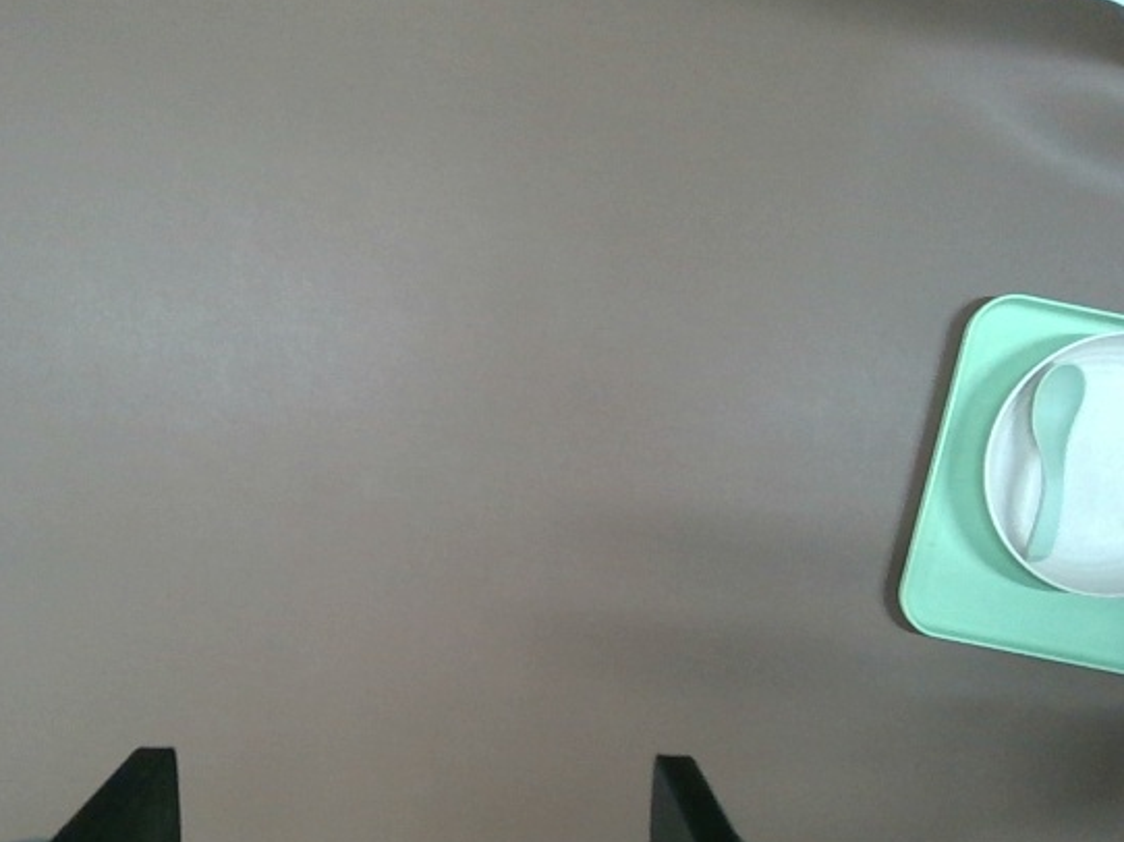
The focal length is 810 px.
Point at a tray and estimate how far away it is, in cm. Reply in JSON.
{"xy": [965, 592], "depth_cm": 62.2}
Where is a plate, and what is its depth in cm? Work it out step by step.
Position in the image: (1085, 565)
Edge pixels: (1053, 353), (1053, 585)
Apparent span = 585 - 353 = 232 px
Physical span: about 17.7 cm
Distance from the camera = focal length * physical span / apparent span = 810 * 17.7 / 232 = 61.8 cm
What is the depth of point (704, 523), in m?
0.625
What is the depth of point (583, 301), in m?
0.611
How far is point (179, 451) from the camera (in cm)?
62.4
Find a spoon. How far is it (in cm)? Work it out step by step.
Position in the image: (1056, 399)
Edge pixels: (1028, 558), (1064, 367)
Apparent span = sqrt((1064 - 1028)^2 + (558 - 367)^2) = 194 px
Physical span: about 14.7 cm
Distance from the camera = focal length * physical span / apparent span = 810 * 14.7 / 194 = 61.4 cm
